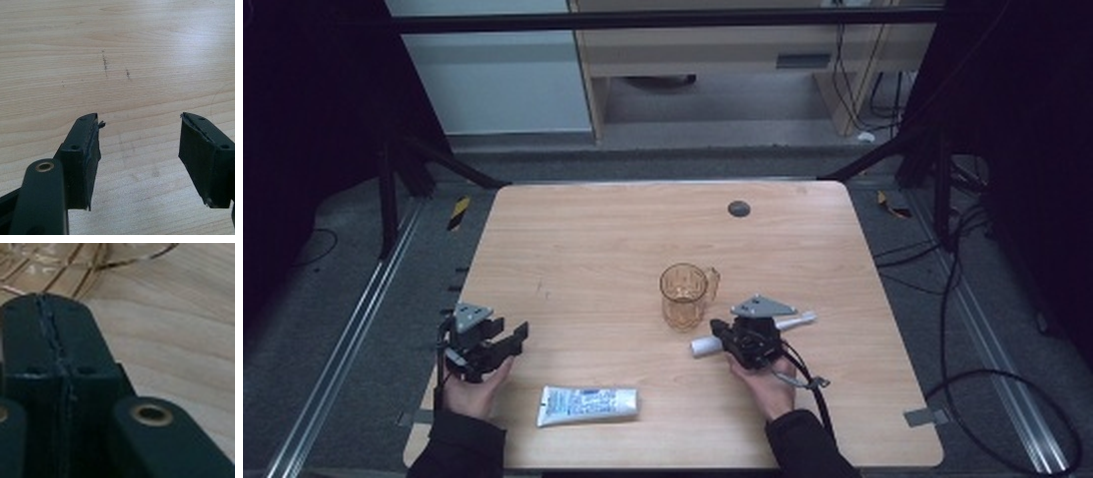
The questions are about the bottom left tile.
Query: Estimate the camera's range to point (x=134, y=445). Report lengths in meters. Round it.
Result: Around 0.07 meters
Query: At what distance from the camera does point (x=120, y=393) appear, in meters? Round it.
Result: Around 0.08 meters
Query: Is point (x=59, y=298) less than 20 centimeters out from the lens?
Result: Yes
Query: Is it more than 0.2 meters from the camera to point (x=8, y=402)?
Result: No
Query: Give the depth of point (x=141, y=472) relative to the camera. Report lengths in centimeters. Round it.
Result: Around 7 centimeters
